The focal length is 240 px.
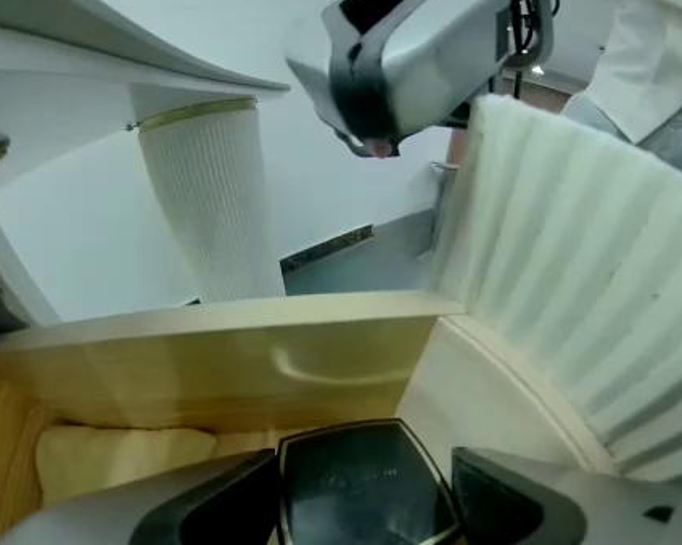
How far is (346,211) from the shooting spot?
4.004 feet

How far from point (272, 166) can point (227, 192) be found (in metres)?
0.460

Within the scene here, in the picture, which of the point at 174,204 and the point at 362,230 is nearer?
the point at 174,204

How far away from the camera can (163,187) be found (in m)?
0.480

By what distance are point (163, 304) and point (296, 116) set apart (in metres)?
0.913

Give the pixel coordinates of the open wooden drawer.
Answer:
(221, 357)

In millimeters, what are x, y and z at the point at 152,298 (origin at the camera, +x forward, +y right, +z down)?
(884, -782, 72)

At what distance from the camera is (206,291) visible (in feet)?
2.188

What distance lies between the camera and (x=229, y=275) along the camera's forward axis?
642mm

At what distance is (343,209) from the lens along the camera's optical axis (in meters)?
1.206

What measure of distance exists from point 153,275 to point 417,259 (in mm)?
1277

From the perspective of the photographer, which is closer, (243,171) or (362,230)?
(243,171)

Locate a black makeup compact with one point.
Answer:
(359,491)

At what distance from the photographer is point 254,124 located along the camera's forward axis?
50.6cm

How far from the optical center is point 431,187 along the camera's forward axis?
57.17 inches

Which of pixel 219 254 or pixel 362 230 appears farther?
pixel 362 230

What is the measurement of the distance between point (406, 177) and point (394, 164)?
11.6 centimetres

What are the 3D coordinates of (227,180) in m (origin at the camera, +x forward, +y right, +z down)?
(0.524, -0.249, -0.209)

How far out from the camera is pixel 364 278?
1193 millimetres
